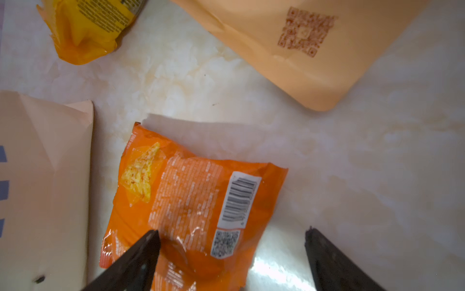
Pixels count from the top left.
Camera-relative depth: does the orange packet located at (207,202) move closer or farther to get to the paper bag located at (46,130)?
Farther

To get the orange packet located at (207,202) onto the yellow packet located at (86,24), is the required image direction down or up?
Up

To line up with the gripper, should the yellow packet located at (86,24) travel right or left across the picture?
Right

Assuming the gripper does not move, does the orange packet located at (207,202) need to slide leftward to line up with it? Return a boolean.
False

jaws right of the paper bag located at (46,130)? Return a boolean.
True

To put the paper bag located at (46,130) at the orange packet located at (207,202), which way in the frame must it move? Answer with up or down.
Down

